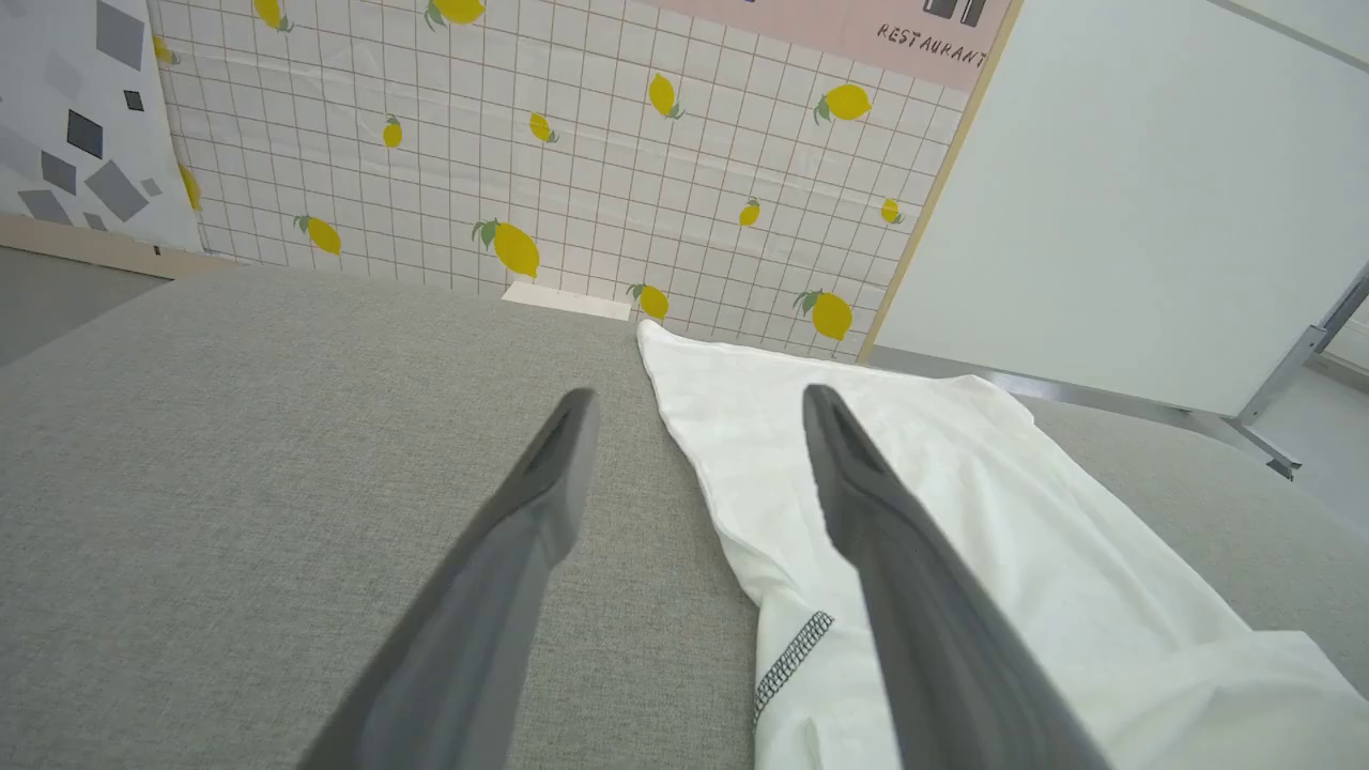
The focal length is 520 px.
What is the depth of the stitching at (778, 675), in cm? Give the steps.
True size ≈ 4.8 cm
Edge pixels: (755, 709), (823, 613)
Size in pixels = √((823 − 755)² + (709 − 613)²) = 118 px
Depth = focal length × true size ÷ size in pixels = 520 × 4.8 ÷ 118 = 21.2 cm
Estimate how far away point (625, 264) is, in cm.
94.5
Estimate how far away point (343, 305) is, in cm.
39.2
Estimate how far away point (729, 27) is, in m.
0.752
